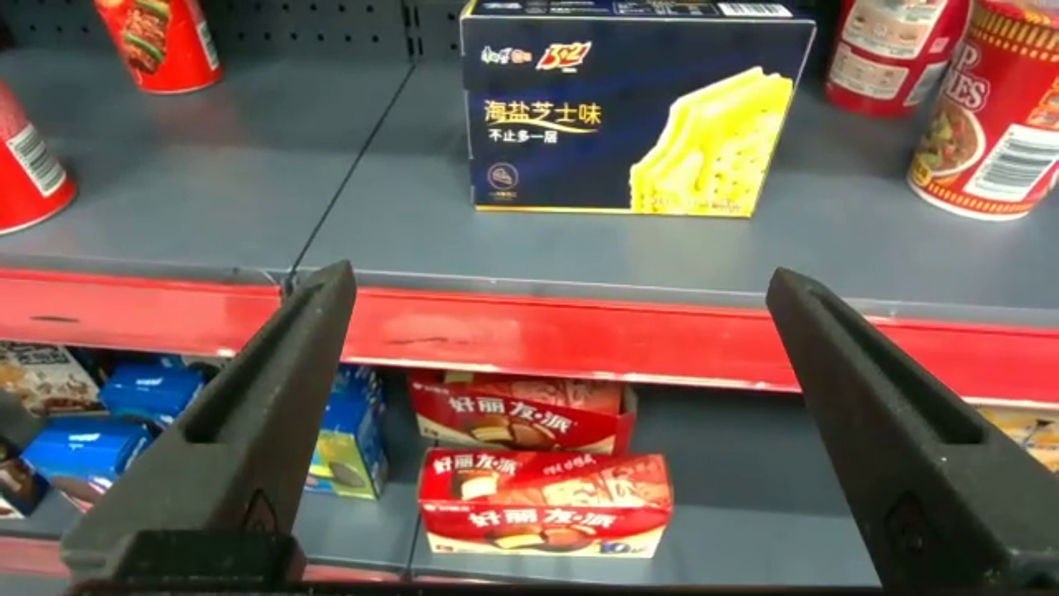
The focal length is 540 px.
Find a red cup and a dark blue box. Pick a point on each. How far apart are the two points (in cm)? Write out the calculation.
Red cup: pixel (993, 108), depth ≈ 28.5 cm
Dark blue box: pixel (637, 108), depth ≈ 28.1 cm
Offset across the image ≈ 18.9 cm
Depth offset = 28.5 - 28.1 = 0.4 cm
Straight-line distance = √(offset across the image² + depth offset²) = √(18.9² + 0.4²) = 18.9 cm
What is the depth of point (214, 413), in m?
0.080
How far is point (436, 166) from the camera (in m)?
0.356
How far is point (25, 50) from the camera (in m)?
0.506
